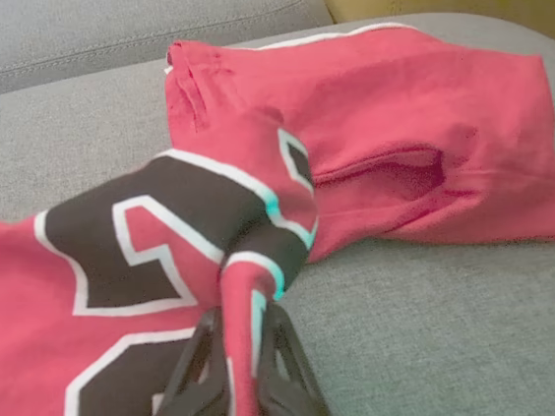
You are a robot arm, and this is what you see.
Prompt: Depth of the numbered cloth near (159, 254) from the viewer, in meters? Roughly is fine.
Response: 0.10 meters

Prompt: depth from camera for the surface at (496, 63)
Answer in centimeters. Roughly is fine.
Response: 23 centimeters

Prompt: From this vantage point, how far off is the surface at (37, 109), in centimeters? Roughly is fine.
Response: 32 centimeters

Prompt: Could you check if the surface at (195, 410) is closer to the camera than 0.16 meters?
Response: yes

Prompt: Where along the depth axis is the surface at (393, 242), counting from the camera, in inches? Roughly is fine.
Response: 8 inches

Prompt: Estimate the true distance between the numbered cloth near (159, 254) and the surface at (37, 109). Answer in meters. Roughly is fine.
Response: 0.27 meters

